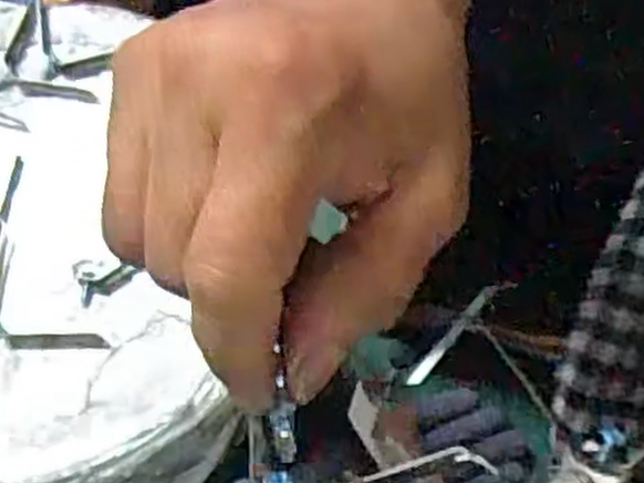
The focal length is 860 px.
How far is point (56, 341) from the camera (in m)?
0.385
